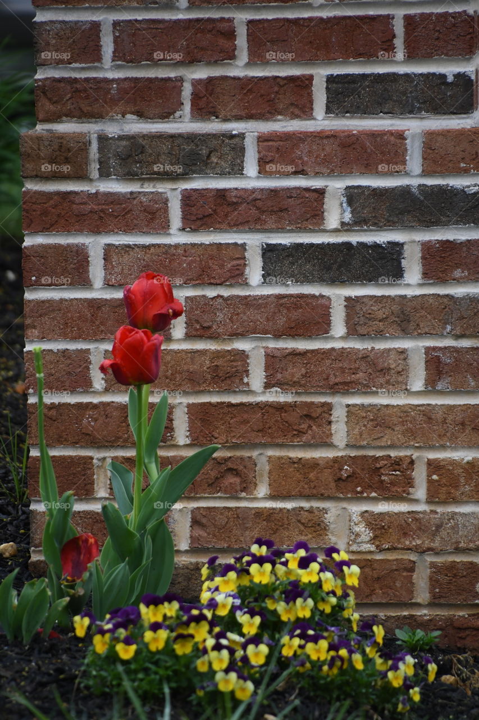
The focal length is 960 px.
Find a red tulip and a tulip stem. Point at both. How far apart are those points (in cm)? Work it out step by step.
Red tulip: pixel (135, 356), depth ≈ 111.5 cm
Tulip stem: pixel (138, 454), depth ≈ 119.4 cm
Offset in the image plane ≈ 12.1 cm
Depth offset = 119.4 - 111.5 = 7.9 cm
Total distance = √(offset in the image plane² + depth offset²) = √(12.1² + 7.9²) = 14.5 cm
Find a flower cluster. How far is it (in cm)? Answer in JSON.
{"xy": [264, 630], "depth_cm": 116.7}
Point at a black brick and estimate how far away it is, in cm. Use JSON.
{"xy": [399, 94], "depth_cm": 133.3}
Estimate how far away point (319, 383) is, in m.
1.361
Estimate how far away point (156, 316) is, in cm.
116.2
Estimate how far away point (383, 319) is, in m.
1.353
